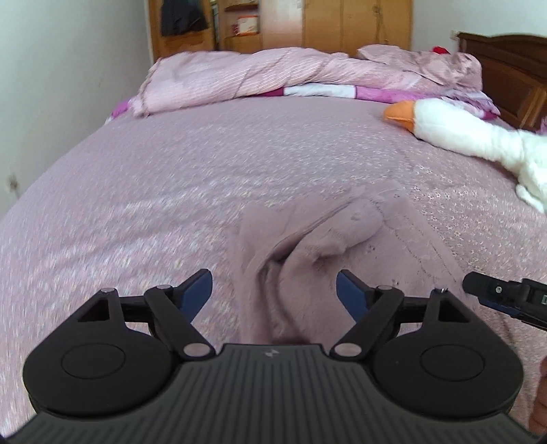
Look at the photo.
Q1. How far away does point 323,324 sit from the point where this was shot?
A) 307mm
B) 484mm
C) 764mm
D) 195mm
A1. D

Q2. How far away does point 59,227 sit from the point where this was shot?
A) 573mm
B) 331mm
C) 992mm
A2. B

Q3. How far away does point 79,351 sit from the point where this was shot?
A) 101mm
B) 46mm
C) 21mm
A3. B

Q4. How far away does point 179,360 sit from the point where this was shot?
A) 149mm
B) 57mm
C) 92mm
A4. B

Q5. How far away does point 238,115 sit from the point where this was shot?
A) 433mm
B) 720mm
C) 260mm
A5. B

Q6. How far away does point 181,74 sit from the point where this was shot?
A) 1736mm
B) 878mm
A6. B

